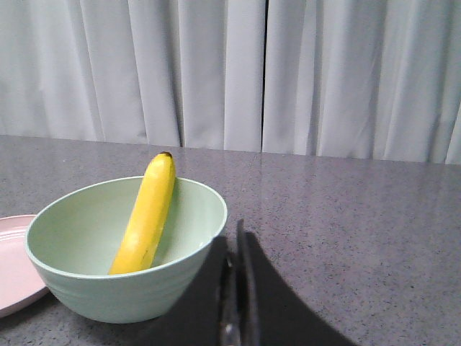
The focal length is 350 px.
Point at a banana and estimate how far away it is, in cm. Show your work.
Location: (135, 255)
Endpoints: (133, 211), (164, 222)
Apparent size = √((164 - 133)² + (222 - 211)²) = 33 px
True size ≈ 3.8 cm
Distance = focal length · true size / apparent size = 350 · 3.8 / 33 = 40.3 cm
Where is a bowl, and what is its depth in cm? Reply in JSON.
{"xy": [74, 237], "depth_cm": 41.2}
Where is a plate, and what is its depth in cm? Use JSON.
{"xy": [23, 287], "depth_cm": 40.6}
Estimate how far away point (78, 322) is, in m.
0.363
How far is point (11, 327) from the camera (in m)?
0.357
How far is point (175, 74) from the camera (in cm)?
82.1
